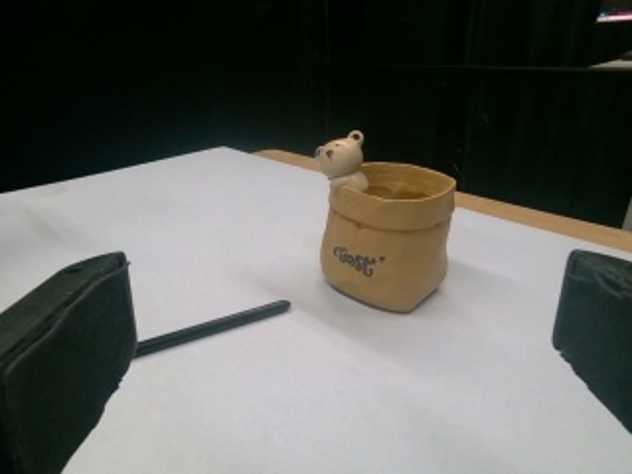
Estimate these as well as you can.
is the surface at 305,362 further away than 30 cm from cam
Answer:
No
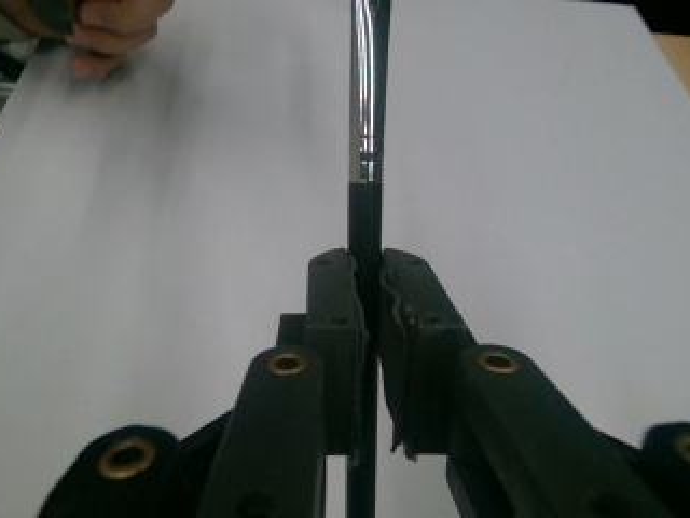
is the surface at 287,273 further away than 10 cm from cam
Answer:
Yes
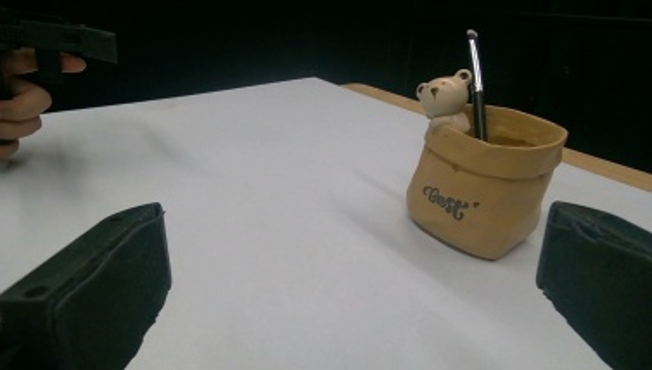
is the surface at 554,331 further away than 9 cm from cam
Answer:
Yes
